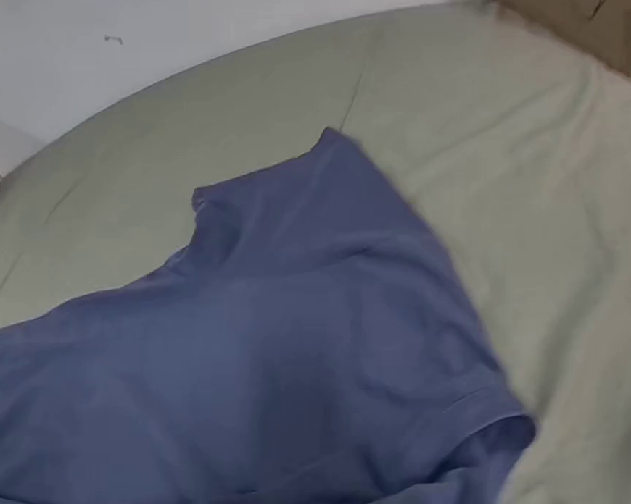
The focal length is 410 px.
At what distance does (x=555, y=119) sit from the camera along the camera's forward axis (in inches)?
14.67

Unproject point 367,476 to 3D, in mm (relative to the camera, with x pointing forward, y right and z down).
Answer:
(178, 24, 109)

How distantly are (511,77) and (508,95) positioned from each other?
6.1 centimetres

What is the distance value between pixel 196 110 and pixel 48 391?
51.1 cm

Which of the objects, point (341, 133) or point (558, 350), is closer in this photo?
point (558, 350)

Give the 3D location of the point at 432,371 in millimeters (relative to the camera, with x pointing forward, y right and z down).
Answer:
(207, 63, 63)

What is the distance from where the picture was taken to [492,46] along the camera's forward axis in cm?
56.6

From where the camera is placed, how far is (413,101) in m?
0.464

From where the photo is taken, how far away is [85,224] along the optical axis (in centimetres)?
50.5

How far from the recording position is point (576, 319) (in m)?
0.210

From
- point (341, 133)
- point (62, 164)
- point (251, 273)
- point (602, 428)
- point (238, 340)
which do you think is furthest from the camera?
point (62, 164)

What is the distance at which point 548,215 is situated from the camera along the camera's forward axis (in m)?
0.277

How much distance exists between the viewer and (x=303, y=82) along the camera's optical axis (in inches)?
23.76

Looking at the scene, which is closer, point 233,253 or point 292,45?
point 233,253

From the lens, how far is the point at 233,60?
858mm

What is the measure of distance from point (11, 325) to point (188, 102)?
0.488m

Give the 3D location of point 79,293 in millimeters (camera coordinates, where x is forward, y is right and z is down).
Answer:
(394, -250, 32)

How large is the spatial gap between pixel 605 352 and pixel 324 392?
0.542ft

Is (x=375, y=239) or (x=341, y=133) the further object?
(x=341, y=133)

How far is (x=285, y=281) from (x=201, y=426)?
0.375 feet

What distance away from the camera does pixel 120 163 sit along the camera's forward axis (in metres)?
0.620

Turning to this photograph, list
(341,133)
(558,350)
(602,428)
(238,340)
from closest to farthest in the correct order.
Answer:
(602,428)
(558,350)
(238,340)
(341,133)

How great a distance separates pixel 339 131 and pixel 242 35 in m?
0.689
